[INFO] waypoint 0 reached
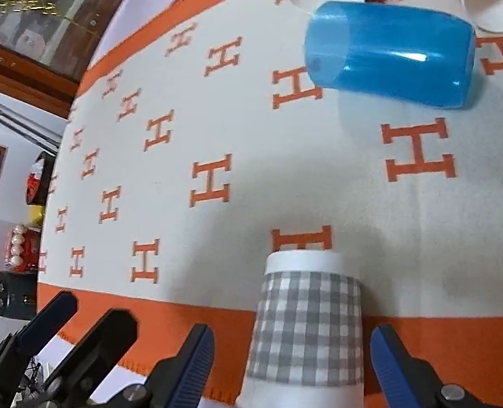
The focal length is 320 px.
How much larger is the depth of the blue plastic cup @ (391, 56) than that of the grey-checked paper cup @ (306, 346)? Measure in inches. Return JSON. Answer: {"estimate_in": 1.1}
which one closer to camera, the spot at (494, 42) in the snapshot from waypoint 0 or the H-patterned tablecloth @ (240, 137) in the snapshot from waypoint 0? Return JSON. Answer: {"estimate": "spot at (494, 42) in the snapshot from waypoint 0"}
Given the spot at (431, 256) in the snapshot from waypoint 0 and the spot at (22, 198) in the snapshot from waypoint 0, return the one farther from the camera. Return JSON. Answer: {"estimate": "spot at (22, 198) in the snapshot from waypoint 0"}
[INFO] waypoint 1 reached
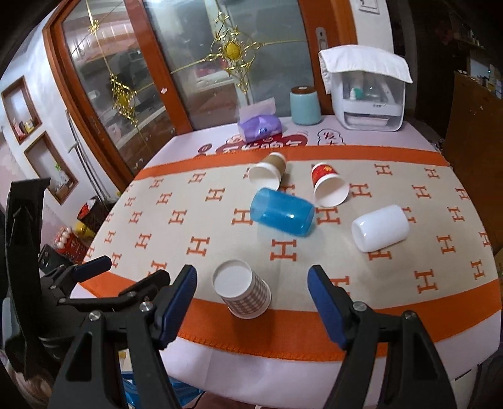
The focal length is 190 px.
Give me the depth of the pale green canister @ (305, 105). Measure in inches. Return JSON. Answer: {"estimate_in": 22.4}
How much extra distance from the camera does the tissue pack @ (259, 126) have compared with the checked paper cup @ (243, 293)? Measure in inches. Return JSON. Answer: {"estimate_in": 14.8}
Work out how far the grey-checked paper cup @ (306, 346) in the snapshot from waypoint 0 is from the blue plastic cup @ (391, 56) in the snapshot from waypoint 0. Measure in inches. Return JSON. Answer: {"estimate_in": 6.7}
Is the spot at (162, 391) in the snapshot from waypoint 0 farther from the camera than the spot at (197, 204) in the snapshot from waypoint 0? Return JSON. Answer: {"estimate": false}
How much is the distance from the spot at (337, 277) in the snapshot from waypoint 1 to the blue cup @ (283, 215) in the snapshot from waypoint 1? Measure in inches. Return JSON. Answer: {"estimate_in": 5.4}
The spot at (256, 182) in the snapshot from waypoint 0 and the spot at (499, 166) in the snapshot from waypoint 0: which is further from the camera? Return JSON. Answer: {"estimate": "spot at (256, 182) in the snapshot from waypoint 0"}
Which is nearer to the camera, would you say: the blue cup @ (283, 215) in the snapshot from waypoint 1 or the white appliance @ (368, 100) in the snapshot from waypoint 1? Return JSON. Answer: {"estimate": "blue cup"}
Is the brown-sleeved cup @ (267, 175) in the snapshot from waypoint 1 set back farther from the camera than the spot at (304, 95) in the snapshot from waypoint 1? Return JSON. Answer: {"estimate": false}
